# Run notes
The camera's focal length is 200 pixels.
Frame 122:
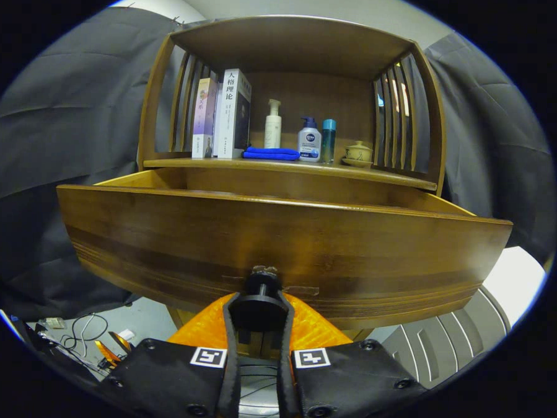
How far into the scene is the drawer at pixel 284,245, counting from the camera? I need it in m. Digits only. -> 0.142
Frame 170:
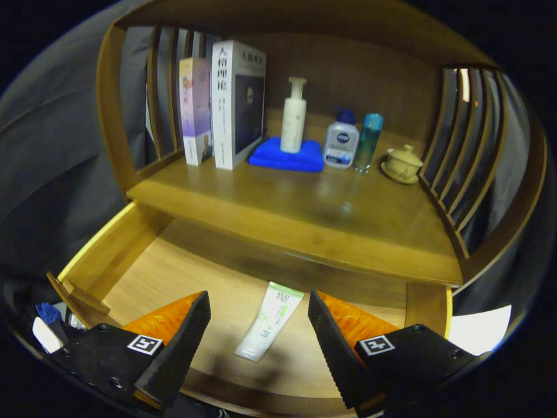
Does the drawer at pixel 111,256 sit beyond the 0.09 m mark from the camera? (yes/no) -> yes
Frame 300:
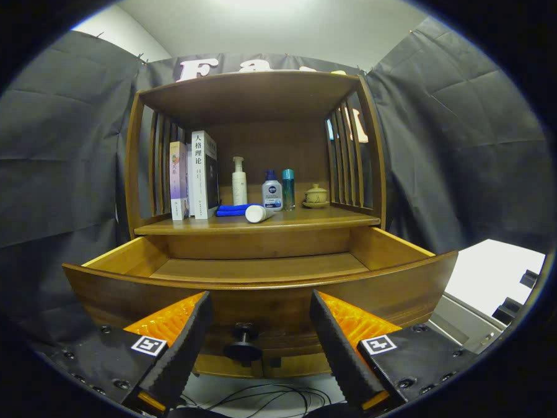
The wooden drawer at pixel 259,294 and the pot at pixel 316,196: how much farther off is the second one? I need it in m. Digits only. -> 0.469
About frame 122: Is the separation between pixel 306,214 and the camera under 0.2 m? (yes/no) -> yes
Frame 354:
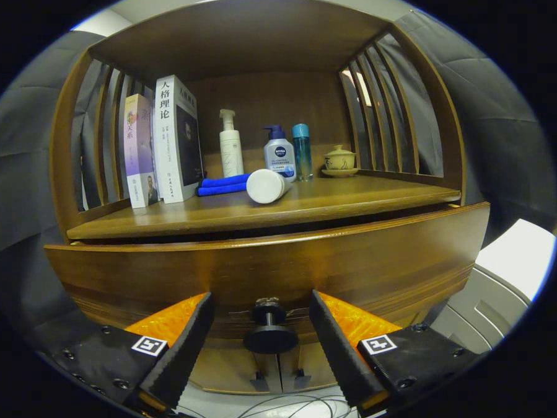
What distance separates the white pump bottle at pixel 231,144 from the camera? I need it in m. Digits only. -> 0.378
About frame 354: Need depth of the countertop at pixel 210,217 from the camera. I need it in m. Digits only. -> 0.174
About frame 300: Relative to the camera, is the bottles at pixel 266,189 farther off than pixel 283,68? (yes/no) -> no
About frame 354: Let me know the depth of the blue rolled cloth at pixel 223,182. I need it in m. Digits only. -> 0.340
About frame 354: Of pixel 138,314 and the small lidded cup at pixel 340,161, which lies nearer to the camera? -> pixel 138,314
